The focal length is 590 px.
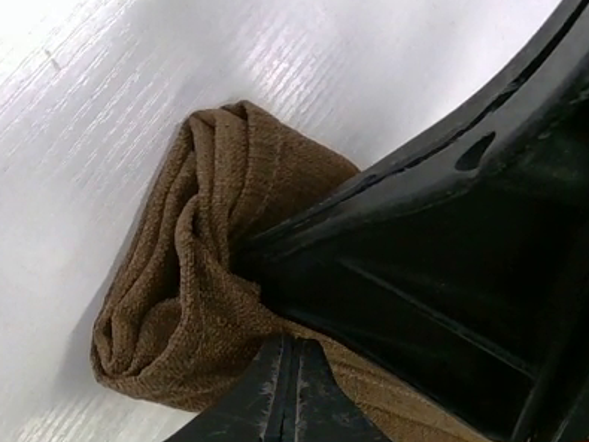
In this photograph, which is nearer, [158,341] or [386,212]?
[386,212]

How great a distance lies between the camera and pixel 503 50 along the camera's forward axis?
0.226 metres

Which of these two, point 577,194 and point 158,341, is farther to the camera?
point 158,341

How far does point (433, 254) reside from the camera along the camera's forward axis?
11.7 cm

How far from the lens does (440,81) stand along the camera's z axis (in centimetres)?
21.2

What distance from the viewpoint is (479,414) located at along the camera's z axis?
123 mm

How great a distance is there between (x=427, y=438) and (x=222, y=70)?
13.8 centimetres

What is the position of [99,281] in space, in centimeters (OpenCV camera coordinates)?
(-5.2, 1.6, 15.7)

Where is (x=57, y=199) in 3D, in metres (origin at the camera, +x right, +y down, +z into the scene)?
(-0.060, -0.005, 0.150)

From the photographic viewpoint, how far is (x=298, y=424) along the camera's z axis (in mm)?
85

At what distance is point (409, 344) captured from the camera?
5.22 inches

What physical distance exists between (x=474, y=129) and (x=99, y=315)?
106 mm

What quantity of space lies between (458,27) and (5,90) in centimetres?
15.0

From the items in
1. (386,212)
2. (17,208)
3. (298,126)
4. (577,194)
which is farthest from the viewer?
(298,126)

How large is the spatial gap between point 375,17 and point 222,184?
0.083 meters

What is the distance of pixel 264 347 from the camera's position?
0.426ft

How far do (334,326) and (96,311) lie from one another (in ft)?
0.215

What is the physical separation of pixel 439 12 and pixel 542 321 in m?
0.135

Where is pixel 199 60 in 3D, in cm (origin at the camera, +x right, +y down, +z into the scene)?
(-2.6, -4.3, 16.5)

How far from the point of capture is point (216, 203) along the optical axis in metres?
0.150

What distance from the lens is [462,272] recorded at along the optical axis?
0.379ft

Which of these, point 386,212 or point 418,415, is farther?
point 418,415

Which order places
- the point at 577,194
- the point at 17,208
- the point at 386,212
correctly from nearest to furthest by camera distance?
the point at 577,194 → the point at 386,212 → the point at 17,208
